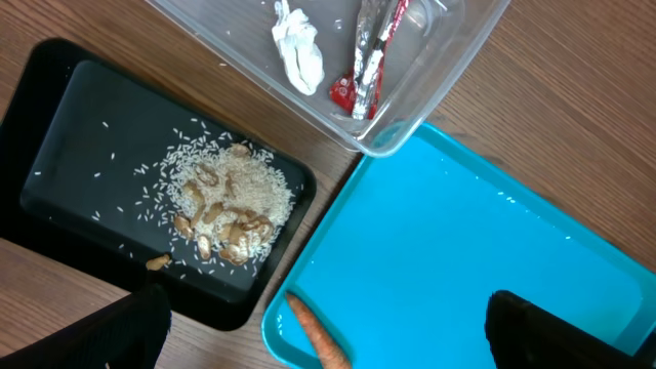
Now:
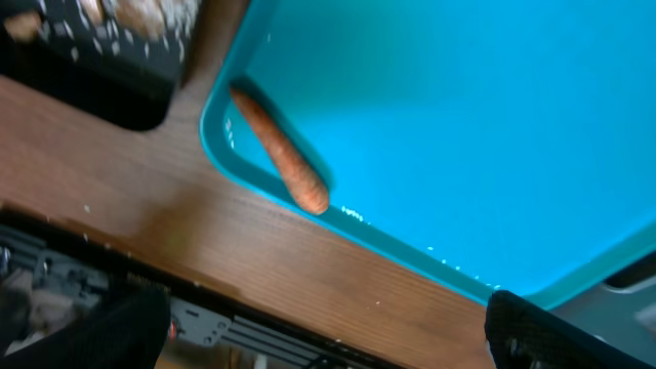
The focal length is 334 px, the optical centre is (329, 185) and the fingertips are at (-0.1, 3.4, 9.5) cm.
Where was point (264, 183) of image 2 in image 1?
[303, 362]
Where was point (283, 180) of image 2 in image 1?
[319, 359]
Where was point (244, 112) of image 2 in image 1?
[295, 310]
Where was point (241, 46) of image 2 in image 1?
[297, 267]
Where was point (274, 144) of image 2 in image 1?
[314, 331]
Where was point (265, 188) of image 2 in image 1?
[304, 366]
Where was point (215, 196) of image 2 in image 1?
out of view
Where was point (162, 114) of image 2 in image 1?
[246, 318]
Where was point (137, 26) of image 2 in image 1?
[230, 259]
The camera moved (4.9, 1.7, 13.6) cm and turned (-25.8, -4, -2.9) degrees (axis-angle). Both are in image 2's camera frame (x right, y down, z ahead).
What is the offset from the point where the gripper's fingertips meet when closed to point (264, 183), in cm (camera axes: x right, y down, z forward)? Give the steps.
In image 1: (303, 362)
Lens distortion: small
With the camera's turn undone = (303, 362) rotated by (25.8, 4, 2.9) degrees = (324, 196)
Parallax in x = 324 − 264 = 60 px
Pixels from centre = 324 − 329 = -5 px
Depth = (focal length × move right − pixels from centre × move ahead) / parallax = (334 × 4.9 − (-5) × 13.6) / 60 = (1636.6 − (-68)) / 60 = 1704.6 / 60 = 28.4 cm
Right of the camera = (x − centre x) × depth / focal length = (264 − 329) × 28.4 / 334 = -5.5 cm
Down from the camera = (y − centre y) × depth / focal length = (183 − 185) × 28.4 / 334 = -0.2 cm
From the fingertips = (right, down, depth) − fingertips = (-5.5, -0.2, 28.4) − (-0.1, 3.4, 9.5) = (-5.4, -3.6, 18.9) cm
Between the fingers? no
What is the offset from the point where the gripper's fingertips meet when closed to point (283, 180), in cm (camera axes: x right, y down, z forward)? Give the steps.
In image 1: (319, 359)
Lens distortion: small
With the camera's turn undone = (319, 359) rotated by (25.8, 4, 2.9) degrees = (338, 195)
Parallax in x = 338 − 283 = 55 px
Pixels from centre = 338 − 329 = 9 px
Depth = (focal length × move right − pixels from centre × move ahead) / parallax = (334 × 4.9 − 9 × 13.6) / 55 = (1636.6 − 122.4) / 55 = 1514.2 / 55 = 27.5 cm
Right of the camera = (x − centre x) × depth / focal length = (283 − 329) × 27.5 / 334 = -3.8 cm
Down from the camera = (y − centre y) × depth / focal length = (180 − 185) × 27.5 / 334 = -0.4 cm
From the fingertips = (right, down, depth) − fingertips = (-3.8, -0.4, 27.5) − (-0.1, 3.4, 9.5) = (-3.7, -3.8, 18.0) cm
Between the fingers? no
